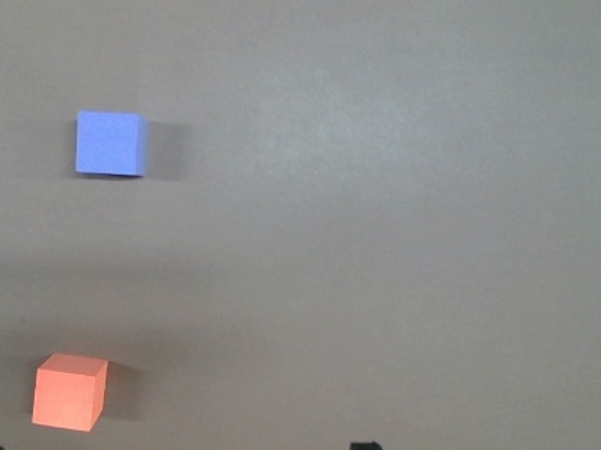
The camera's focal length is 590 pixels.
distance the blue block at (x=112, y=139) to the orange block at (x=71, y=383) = 0.254m
